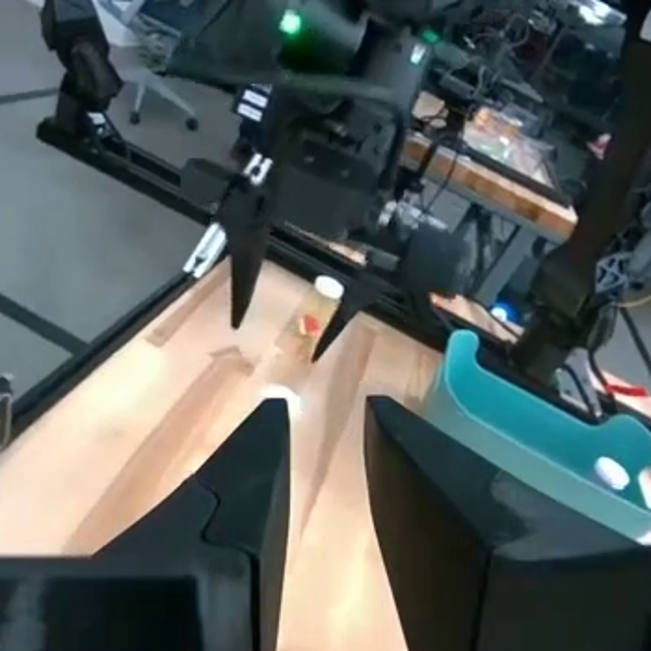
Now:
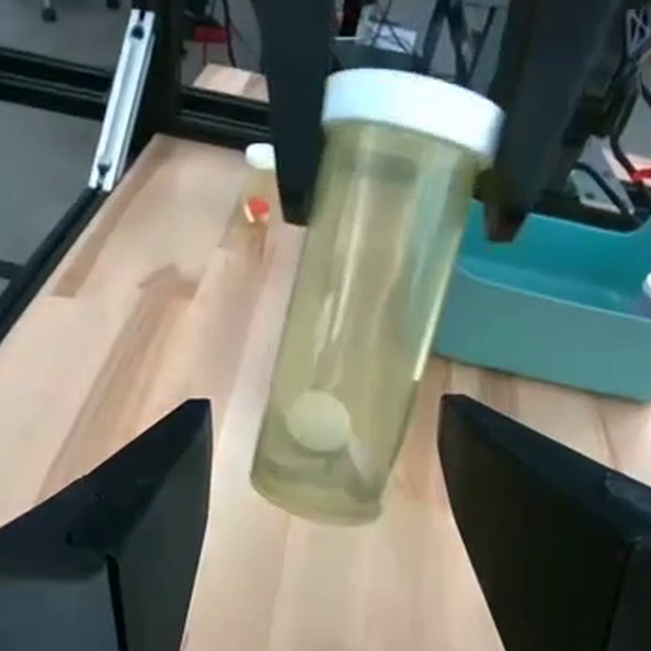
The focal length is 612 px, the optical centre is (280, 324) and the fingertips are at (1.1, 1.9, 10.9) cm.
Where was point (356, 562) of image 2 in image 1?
[337, 603]
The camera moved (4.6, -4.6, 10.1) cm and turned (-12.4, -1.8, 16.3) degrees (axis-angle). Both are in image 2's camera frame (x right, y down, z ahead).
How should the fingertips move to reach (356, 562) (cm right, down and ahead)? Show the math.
In image 1: (337, 603)
Lens distortion: small
Corrected for the turn = (337, 603) rotated by (12.4, 1.8, -16.3) degrees = (405, 430)
Shift in y = 430 - 562 = -132 px
Pixels from centre = 430 - 324 = 106 px
Depth = (focal length * move down - pixels from centre * move ahead) / shift = (612 * (-4.6) - 106 * 10.1) / (-132) = (-2815.2 - 1070.6) / (-132) = -3885.8 / (-132) = 29.4 cm
Right of the camera = (x - centre x) * depth / focal length = (356 - 280) * 29.4 / 612 = 3.7 cm
Down from the camera = (y - centre y) * depth / focal length = (562 - 324) * 29.4 / 612 = 11.4 cm
From the fingertips = (right, down, depth) - fingertips = (3.7, 11.4, 29.4) - (1.1, 1.9, 10.9) = (2.6, 9.5, 18.5) cm
Between the fingers? no
